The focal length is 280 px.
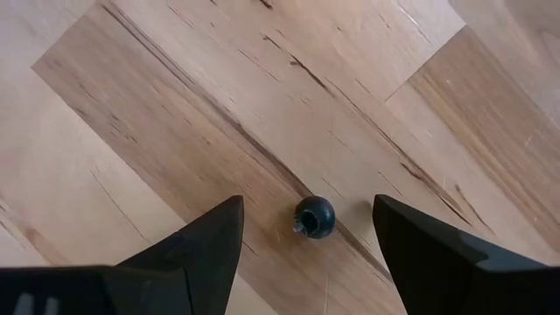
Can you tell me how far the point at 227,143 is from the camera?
107 millimetres

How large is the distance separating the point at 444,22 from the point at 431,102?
0.099 feet

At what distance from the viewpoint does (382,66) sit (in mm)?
106

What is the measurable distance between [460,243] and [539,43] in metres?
0.094

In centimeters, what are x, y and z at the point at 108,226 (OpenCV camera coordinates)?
(-6.8, 2.6, 10.8)

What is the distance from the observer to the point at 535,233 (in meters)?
0.113

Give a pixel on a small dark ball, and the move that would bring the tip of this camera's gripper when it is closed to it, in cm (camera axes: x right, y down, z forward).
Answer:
(314, 217), offset (-0.1, 0.2, -0.9)

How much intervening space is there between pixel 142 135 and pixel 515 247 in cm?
15.3

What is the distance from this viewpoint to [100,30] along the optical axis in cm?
10.3

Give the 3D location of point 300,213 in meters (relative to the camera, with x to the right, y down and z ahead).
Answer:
(0.005, 0.020, 0.100)

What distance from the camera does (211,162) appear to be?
0.352 feet

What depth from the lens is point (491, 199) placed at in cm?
11.1

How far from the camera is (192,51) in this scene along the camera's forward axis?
0.104m

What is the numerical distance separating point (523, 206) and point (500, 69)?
55 mm

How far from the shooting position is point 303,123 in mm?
107
